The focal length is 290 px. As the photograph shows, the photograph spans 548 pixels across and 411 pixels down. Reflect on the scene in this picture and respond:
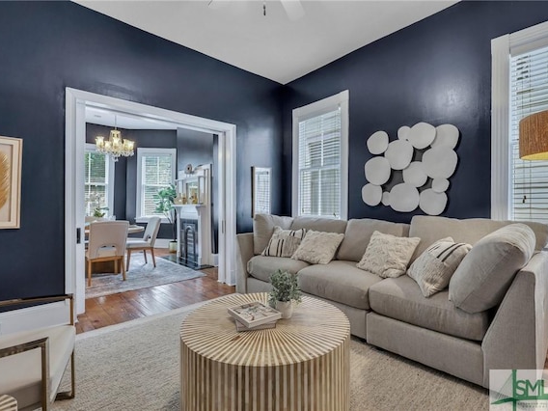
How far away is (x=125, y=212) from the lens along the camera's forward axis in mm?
7726

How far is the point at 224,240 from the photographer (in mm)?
4325

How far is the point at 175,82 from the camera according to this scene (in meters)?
3.69

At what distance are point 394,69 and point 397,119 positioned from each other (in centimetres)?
60

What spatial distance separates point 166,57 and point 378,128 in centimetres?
277

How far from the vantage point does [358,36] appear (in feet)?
11.5

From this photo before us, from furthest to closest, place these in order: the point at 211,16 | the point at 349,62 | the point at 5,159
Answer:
the point at 349,62 → the point at 211,16 → the point at 5,159

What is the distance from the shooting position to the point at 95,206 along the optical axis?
7287mm

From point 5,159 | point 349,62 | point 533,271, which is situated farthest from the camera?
point 349,62

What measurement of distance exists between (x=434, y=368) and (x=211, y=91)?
393cm

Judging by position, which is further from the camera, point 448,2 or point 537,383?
point 448,2

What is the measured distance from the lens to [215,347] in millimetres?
1349

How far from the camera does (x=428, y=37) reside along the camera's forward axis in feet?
10.3

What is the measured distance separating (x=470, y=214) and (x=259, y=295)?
2.23 meters

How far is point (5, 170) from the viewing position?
8.39ft

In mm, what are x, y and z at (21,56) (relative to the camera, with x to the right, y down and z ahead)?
(-2270, -1343, 2670)

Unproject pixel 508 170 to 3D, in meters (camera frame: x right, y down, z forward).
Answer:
(2.13, -0.32, 2.59)

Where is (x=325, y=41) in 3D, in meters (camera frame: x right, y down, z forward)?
(0.65, -2.05, 3.63)

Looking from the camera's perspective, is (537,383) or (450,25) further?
(450,25)

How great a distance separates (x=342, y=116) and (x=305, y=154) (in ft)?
2.87

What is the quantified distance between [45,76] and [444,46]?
3.96m

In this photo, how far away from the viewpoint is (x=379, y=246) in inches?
107

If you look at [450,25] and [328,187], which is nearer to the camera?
[450,25]
